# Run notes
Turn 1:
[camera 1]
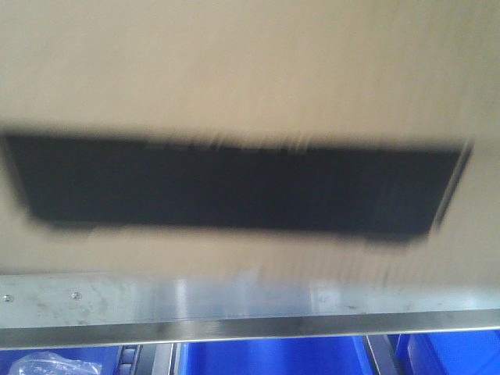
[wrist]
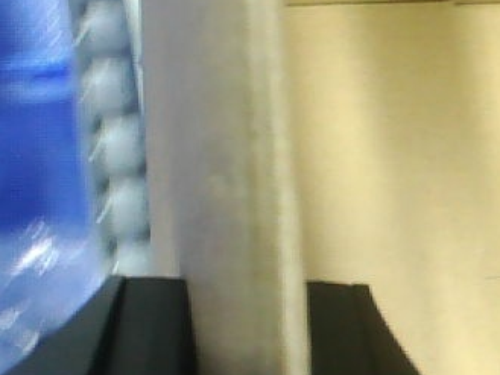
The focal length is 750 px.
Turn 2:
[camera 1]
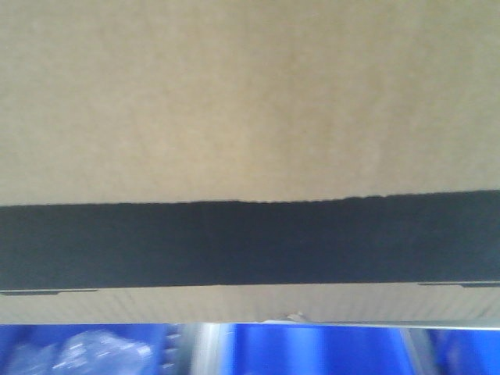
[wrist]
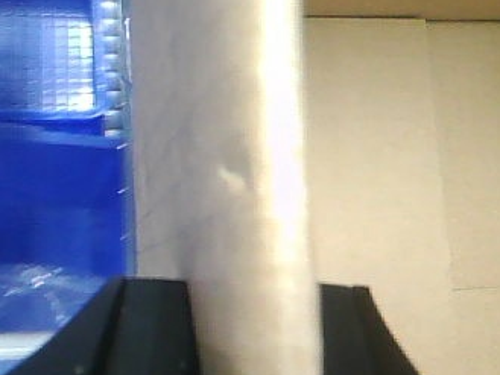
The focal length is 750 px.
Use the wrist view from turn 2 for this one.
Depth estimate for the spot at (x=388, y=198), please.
Around 33.4 cm.
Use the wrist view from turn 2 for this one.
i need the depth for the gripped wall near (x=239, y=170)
9.4 cm from the camera.
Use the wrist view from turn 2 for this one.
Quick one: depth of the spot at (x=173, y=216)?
It's about 12.9 cm away.
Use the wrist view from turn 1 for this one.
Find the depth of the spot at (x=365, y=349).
Depth: 9.5 cm.
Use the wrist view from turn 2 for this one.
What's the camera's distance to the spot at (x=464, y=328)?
I'd estimate 33.3 cm.
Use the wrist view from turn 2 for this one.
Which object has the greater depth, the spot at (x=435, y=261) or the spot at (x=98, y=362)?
The spot at (x=435, y=261) is farther.
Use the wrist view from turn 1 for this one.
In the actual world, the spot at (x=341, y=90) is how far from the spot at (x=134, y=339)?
About 25.4 cm, straight-line.
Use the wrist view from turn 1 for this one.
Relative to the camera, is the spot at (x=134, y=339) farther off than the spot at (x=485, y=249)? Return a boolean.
false
